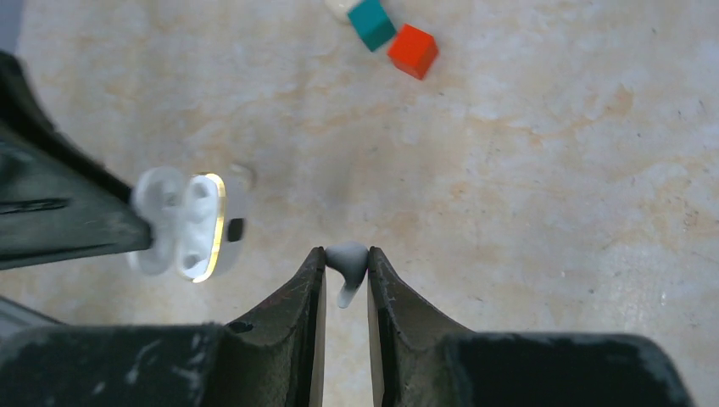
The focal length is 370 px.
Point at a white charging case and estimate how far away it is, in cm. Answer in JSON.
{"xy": [193, 209], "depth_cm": 17.7}
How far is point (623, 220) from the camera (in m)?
0.224
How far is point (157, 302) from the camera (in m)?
0.361
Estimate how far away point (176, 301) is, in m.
0.351
